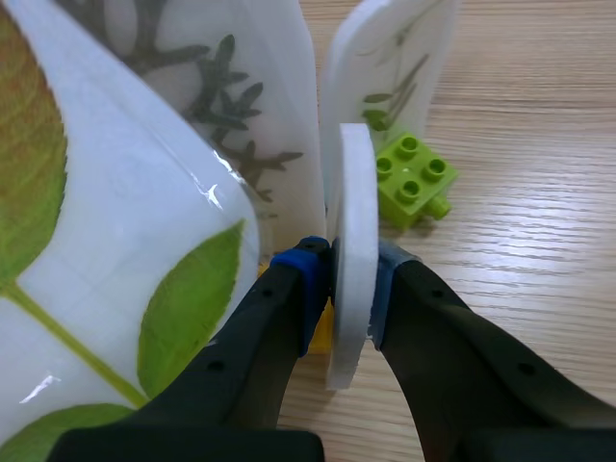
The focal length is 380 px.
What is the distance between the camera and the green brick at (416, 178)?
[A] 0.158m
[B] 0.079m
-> A
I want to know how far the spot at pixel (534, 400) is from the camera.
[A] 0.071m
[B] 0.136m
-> A
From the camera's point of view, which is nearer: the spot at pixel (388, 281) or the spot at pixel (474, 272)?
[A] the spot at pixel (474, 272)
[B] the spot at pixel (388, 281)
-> B
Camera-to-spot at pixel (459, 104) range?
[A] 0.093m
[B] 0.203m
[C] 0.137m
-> B
